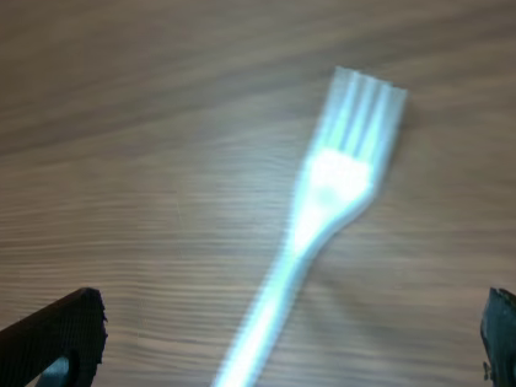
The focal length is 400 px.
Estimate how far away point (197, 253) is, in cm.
18.6
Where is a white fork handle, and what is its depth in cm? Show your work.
Pixel: (265, 315)
Edges: (246, 314), (279, 331)
Apparent span = √((279 - 246)² + (331 - 314)²) = 37 px
Physical span ≈ 1.6 cm
Distance = focal length · physical span / apparent span = 400 · 1.6 / 37 = 17.3 cm
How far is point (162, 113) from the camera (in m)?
0.202
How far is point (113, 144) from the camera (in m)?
0.211
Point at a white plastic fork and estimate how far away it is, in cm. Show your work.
Pixel: (345, 165)
Edges: (268, 354), (377, 78)
Apparent span = √((377 - 268)² + (354 - 78)²) = 297 px
Physical span ≈ 12.5 cm
Distance = focal length · physical span / apparent span = 400 · 12.5 / 297 = 16.8 cm
